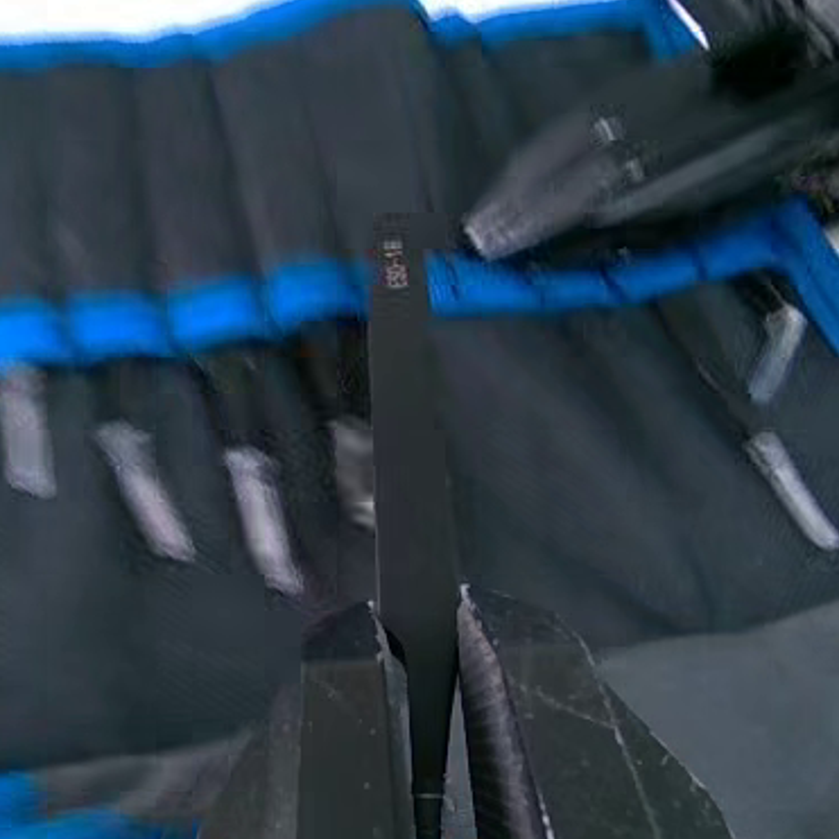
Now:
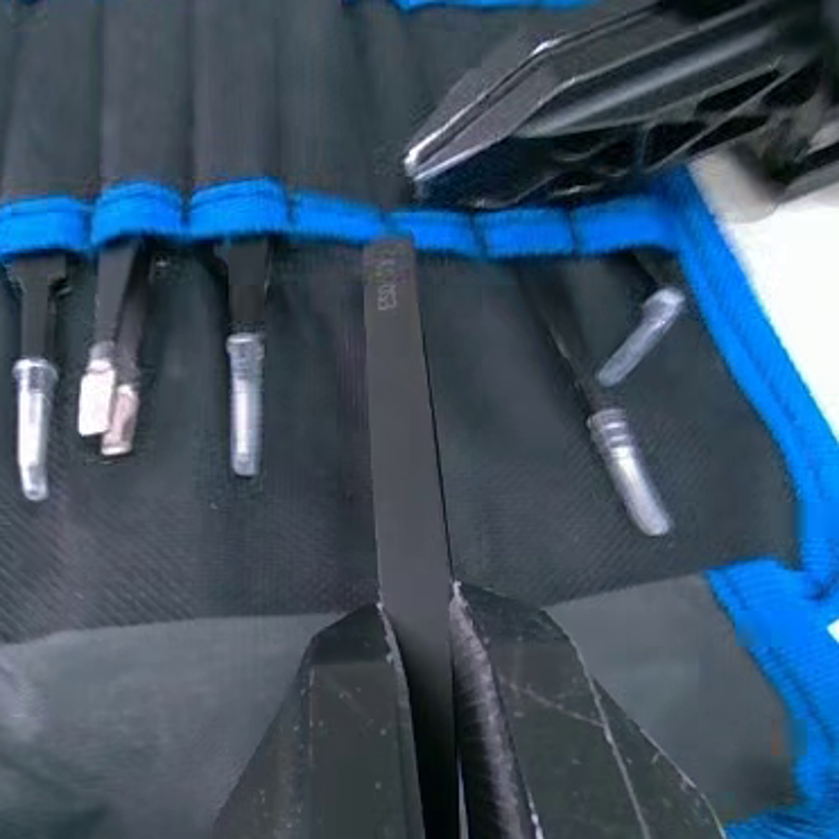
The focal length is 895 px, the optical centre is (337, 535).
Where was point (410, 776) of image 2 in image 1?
on the gripper
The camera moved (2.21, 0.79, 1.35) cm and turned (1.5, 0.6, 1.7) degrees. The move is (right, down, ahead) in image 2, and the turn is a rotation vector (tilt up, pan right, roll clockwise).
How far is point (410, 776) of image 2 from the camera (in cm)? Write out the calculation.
Match in image 1: it moves with the camera, so can't triangulate
Depth by eye ~ 6.5 cm
